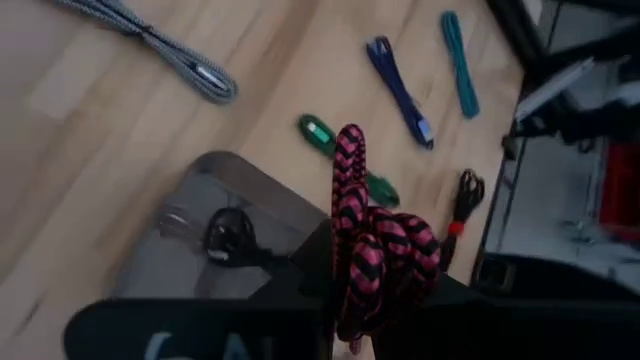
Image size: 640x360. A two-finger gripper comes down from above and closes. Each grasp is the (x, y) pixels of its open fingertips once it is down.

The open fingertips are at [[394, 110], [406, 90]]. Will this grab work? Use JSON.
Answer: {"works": true}

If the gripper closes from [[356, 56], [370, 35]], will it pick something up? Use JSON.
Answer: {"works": false, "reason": "slips"}

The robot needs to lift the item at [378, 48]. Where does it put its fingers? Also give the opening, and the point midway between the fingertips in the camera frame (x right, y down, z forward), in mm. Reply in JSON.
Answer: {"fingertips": [[390, 110], [413, 93]], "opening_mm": 55, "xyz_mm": [105, -107, 425]}

